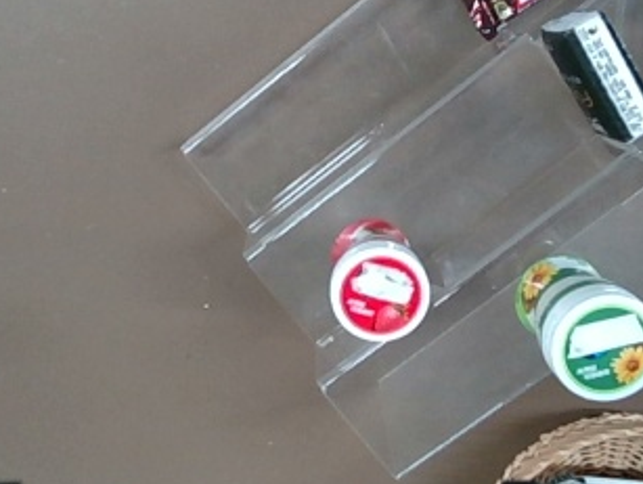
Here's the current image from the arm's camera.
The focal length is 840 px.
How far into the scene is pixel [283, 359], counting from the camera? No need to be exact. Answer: 637 millimeters
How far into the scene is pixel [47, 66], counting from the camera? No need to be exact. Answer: 581 millimeters
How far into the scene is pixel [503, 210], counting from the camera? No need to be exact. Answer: 608 millimeters
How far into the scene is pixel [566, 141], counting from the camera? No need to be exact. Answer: 600 millimeters
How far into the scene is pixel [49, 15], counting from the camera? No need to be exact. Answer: 572 millimeters
